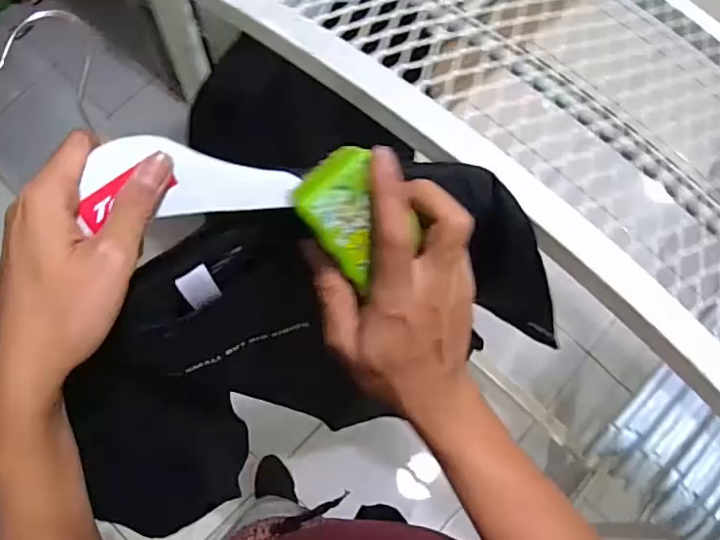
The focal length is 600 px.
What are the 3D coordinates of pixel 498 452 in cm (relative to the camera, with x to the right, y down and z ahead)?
(9.3, 11.9, 37.7)

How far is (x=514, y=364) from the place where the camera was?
5.191ft

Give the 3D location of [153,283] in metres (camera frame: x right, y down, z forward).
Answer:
(-0.126, 0.007, 0.353)

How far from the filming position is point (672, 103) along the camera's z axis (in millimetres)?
512

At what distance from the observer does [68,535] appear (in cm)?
28.5

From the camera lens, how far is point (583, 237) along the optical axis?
452 millimetres

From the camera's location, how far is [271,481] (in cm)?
138.6

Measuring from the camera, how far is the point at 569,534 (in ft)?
1.187

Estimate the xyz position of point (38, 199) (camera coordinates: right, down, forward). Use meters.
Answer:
(-0.153, -0.037, 0.257)

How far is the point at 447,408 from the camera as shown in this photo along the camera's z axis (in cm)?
37.3

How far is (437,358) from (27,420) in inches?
9.33

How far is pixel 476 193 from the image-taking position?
0.427 metres

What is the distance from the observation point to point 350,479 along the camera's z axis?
1.508 meters
